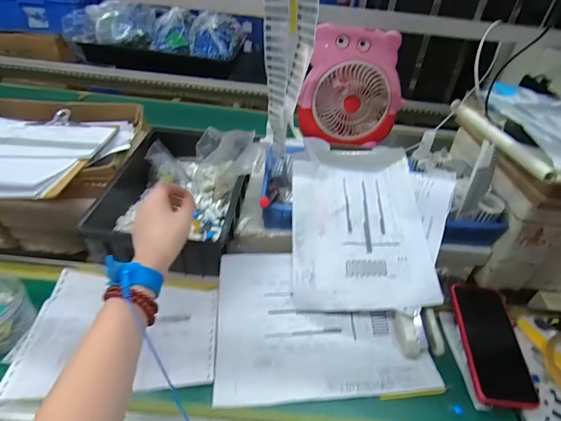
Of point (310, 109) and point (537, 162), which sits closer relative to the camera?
point (537, 162)

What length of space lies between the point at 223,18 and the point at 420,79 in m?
0.79

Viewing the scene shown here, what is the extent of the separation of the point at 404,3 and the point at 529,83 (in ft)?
1.64

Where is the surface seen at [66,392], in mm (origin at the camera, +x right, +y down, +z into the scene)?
(-161, 137, 261)

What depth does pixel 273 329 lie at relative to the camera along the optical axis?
0.48 metres

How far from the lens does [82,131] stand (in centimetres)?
69.7

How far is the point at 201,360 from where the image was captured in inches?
17.04

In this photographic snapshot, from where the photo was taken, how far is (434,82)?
126.2cm

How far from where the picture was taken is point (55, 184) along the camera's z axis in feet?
1.68

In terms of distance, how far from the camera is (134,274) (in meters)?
0.33

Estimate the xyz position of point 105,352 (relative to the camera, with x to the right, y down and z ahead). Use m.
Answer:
(-0.146, 0.119, 0.288)

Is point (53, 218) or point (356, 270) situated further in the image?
point (53, 218)

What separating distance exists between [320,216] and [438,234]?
0.18m

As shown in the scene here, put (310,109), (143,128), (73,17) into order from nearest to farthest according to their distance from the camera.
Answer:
(143,128) < (310,109) < (73,17)

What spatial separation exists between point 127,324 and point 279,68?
345mm

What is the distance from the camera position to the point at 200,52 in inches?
47.23

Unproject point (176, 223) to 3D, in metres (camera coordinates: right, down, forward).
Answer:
(-0.119, 0.014, 0.389)

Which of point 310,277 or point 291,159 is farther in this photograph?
point 291,159

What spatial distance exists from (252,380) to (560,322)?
1.599 feet

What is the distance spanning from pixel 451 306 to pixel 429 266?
3.32 inches

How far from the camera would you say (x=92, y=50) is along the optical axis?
1.22 meters

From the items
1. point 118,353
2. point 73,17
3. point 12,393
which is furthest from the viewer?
point 73,17

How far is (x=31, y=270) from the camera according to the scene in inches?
20.12
